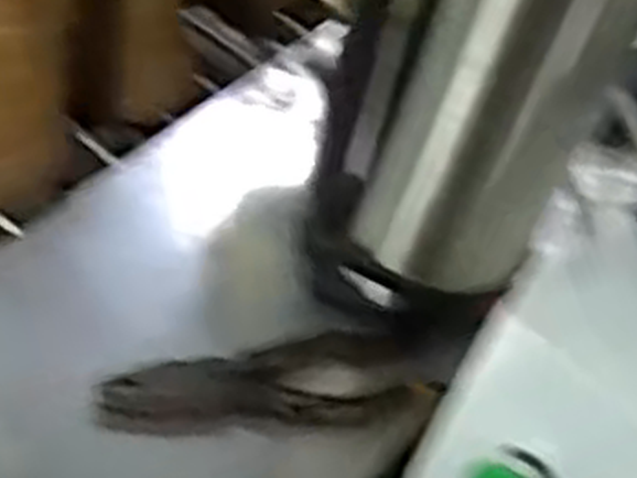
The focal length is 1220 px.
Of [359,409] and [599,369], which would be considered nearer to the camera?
[599,369]

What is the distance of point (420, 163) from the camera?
649mm

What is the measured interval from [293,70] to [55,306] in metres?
0.262

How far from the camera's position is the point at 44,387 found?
0.663 m

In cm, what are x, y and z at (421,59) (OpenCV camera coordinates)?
(5.0, -8.8, 61.1)

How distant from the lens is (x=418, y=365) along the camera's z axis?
0.693 m

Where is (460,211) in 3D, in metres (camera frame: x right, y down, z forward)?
(0.073, -0.015, 0.667)

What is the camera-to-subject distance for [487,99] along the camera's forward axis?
23.95 inches

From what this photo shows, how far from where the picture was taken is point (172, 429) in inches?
26.10

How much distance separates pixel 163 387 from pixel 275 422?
6.7 centimetres

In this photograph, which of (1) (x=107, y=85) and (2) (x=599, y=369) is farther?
(1) (x=107, y=85)

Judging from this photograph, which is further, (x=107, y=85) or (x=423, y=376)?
(x=107, y=85)

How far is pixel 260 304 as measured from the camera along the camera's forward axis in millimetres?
730

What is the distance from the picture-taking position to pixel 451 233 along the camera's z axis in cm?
68.2

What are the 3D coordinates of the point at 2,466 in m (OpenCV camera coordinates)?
(-0.164, 0.119, 0.626)

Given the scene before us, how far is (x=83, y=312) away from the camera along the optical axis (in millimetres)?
707

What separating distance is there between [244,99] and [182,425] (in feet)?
0.903

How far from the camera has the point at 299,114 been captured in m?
0.833

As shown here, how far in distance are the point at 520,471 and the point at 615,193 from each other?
0.245 metres

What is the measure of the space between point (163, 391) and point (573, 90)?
0.262m

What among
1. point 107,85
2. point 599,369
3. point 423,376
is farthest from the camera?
point 107,85

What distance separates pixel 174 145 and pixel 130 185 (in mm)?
60

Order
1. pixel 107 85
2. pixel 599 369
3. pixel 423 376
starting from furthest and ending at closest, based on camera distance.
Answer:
pixel 107 85 → pixel 423 376 → pixel 599 369
